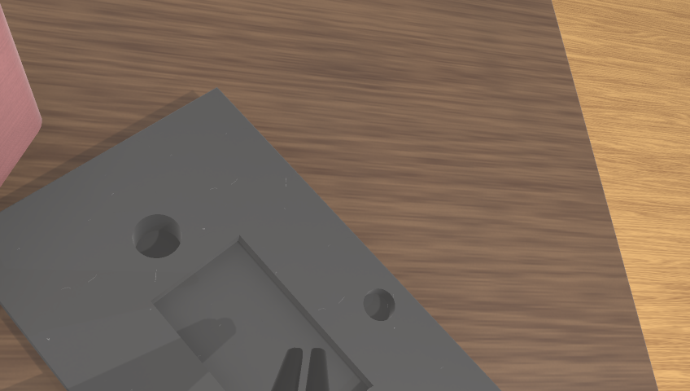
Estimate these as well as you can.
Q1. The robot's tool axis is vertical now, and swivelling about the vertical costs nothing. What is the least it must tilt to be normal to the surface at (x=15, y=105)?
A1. 90 deg

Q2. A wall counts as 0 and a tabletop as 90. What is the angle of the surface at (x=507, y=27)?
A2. 90 deg

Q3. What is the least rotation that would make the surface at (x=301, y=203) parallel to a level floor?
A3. 0 deg

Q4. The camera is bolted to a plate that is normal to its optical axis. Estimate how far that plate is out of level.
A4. 30 deg

